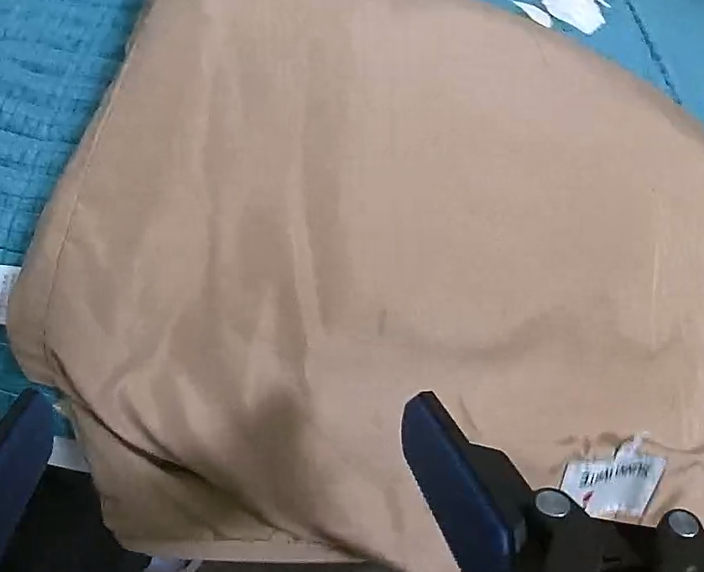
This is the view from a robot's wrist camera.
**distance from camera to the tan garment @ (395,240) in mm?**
192 mm

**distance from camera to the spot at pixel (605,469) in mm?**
200 mm

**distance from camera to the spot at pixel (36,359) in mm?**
141 mm

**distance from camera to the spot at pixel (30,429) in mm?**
85 mm

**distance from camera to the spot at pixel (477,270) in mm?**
206 mm

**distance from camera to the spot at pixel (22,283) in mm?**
143 mm

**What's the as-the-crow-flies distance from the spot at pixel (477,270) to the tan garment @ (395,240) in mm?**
39 mm

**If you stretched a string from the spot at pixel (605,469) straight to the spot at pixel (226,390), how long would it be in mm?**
167 mm

